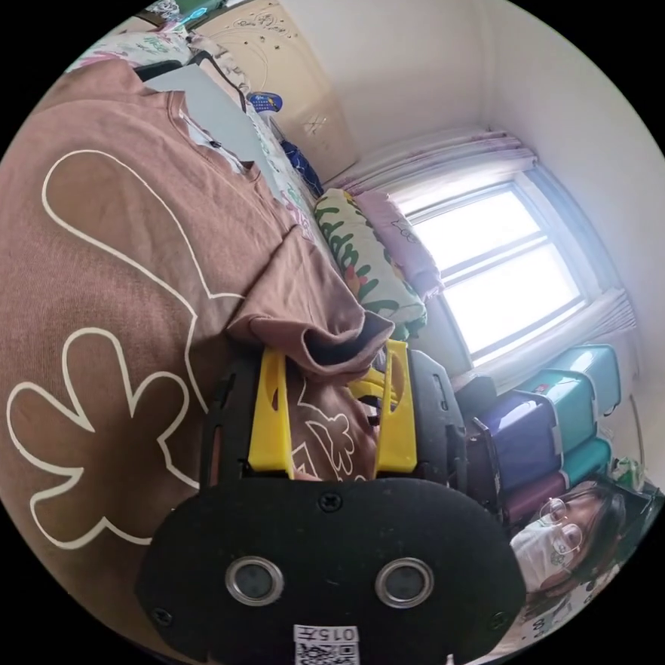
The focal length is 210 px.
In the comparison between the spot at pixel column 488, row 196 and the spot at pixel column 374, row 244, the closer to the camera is the spot at pixel column 374, row 244.
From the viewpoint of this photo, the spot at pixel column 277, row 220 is 40.6 centimeters away.
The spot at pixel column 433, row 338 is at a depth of 160.0 centimeters.
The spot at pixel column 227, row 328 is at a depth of 17.3 centimeters.
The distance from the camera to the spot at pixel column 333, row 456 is 23.9 centimeters.
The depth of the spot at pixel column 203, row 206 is 19.3 centimeters.
